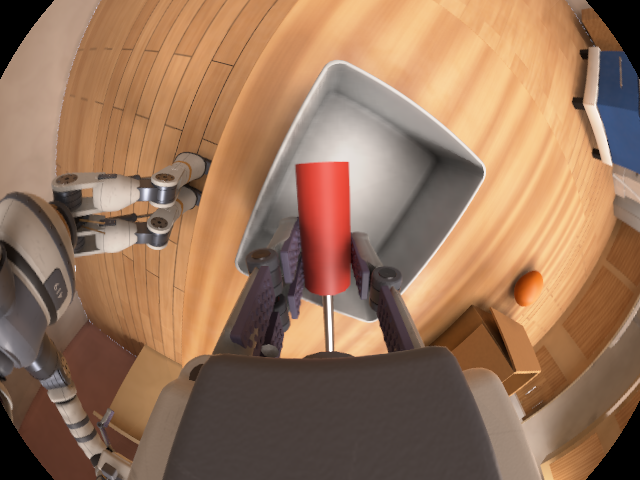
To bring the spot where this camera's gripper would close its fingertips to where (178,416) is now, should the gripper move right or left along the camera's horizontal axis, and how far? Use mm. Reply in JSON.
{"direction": "left", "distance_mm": 32}

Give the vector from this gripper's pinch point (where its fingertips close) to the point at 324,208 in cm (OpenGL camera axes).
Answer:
(-0.1, 2.9, 1.7)

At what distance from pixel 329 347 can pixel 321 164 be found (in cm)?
14.1

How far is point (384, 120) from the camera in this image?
0.170m

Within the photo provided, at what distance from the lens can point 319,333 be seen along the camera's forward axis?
0.982 feet

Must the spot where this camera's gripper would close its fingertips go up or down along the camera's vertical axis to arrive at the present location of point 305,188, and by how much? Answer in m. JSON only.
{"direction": "up", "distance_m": 0.040}

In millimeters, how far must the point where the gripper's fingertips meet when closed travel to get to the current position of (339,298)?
68

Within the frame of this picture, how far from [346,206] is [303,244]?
35mm

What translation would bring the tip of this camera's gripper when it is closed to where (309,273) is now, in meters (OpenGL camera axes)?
(-0.010, -0.009, 0.000)

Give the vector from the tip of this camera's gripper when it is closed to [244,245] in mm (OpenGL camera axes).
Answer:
(-58, 8, -16)

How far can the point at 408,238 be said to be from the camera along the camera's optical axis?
0.184 metres

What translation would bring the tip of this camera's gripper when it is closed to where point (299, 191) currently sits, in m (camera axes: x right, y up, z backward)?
(-0.015, 0.039, 0.012)

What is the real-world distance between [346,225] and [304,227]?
24 millimetres

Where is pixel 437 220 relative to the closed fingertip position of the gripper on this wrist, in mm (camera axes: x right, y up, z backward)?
(90, 27, -22)

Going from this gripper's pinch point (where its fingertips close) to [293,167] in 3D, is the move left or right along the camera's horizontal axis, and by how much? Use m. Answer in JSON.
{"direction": "left", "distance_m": 0.029}

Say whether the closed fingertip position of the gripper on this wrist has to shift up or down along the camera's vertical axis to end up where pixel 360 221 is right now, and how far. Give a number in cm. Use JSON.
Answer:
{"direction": "up", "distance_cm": 3.0}

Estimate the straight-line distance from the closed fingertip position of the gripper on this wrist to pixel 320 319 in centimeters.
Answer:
18.2

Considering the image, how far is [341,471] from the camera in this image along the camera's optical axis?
0.010 metres

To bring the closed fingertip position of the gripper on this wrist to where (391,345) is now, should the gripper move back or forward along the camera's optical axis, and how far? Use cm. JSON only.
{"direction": "back", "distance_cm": 6.0}

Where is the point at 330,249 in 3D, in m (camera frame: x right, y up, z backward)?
(0.006, -0.005, -0.123)
